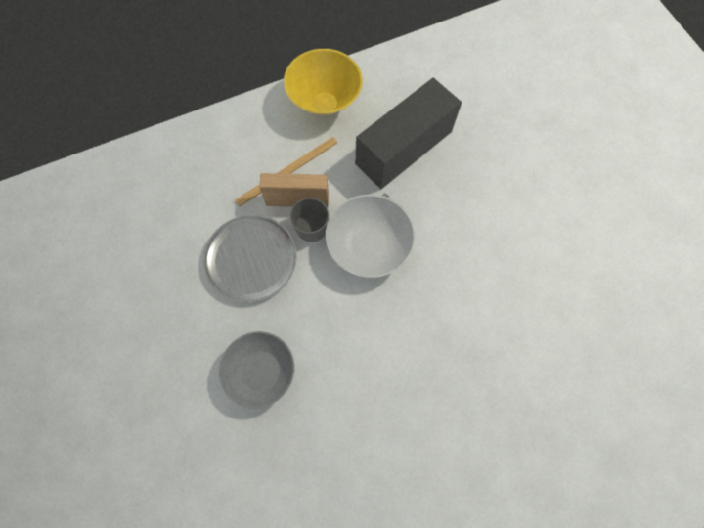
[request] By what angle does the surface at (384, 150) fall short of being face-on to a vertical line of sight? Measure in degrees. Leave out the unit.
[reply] 0
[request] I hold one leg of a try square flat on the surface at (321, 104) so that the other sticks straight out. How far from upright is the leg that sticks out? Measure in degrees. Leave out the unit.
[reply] 0
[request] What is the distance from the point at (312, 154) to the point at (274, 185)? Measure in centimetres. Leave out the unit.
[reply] 14
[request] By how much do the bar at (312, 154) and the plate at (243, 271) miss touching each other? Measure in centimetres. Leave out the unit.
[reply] 3
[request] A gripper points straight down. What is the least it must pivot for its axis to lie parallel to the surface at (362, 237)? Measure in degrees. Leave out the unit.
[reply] 90
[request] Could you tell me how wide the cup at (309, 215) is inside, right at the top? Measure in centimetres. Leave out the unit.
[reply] 7
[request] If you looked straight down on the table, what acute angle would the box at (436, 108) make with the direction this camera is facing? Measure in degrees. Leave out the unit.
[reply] 47
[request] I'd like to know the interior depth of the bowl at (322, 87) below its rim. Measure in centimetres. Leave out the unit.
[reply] 7
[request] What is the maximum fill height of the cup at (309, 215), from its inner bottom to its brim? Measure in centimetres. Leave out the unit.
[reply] 5
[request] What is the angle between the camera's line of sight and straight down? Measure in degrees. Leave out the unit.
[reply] 19
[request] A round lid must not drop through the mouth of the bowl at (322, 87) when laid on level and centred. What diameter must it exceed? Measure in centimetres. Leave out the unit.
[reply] 15
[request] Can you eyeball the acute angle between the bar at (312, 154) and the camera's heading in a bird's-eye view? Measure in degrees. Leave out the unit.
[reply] 51
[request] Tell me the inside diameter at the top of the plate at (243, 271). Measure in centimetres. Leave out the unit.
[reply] 17
